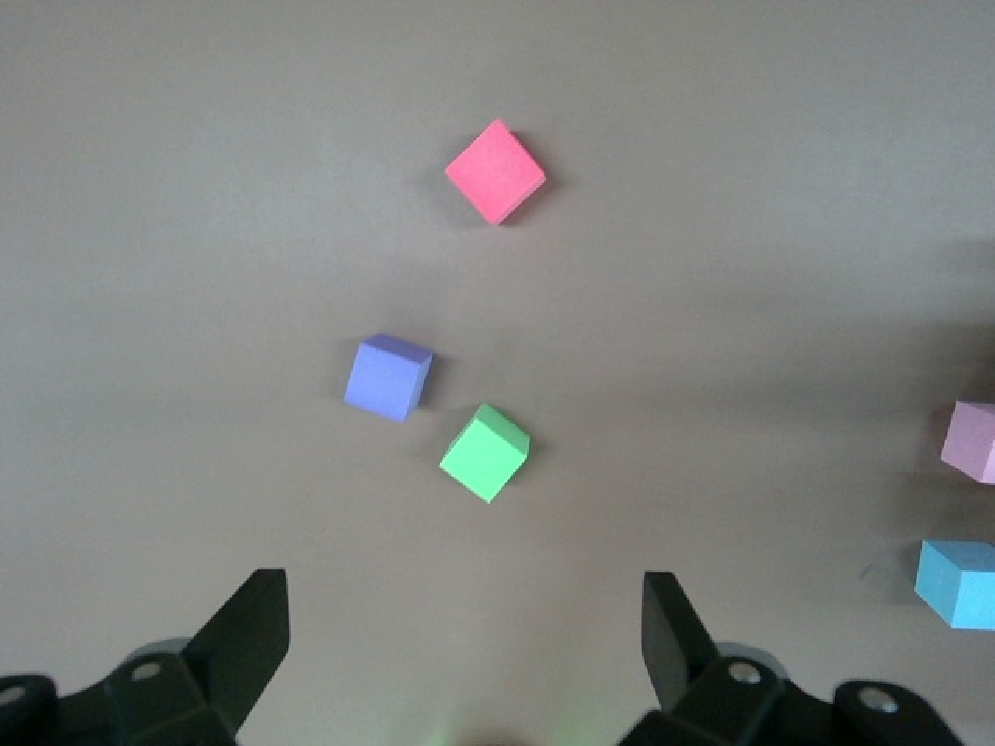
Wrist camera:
Query: Does the blue block at (392, 366) have a width above 11 centimetres? Yes or no?
Result: No.
Query: Image question: is the blue block at (392, 366) up or down from the pink block at (495, 171)?
Result: Down.
Query: In the image, to move the pink block at (495, 171) to the green block at (488, 451), is the direction down or up?
Result: Down.
